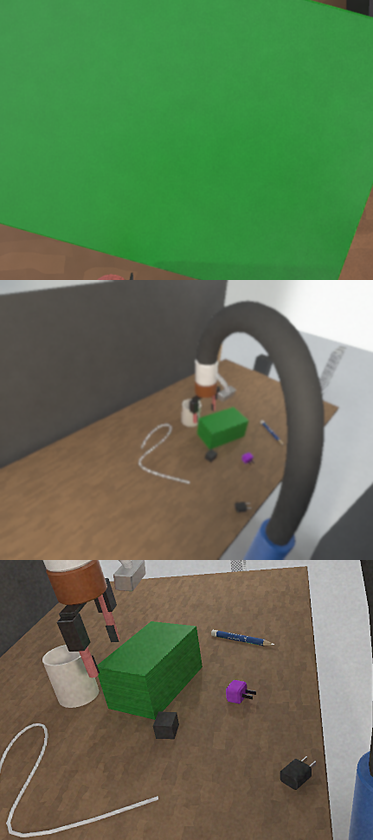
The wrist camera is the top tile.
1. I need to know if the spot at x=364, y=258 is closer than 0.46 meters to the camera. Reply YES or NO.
YES.
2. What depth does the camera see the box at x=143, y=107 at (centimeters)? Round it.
The box at x=143, y=107 sits about 11 centimeters away.
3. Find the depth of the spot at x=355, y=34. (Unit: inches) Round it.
About 4 inches from the camera.
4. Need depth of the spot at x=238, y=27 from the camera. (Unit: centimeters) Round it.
Roughly 11 centimeters from the viewpoint.
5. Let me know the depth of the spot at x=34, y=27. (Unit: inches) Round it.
4 inches or so.
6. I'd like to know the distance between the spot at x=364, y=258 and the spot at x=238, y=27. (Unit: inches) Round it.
Straight line: 6 inches.
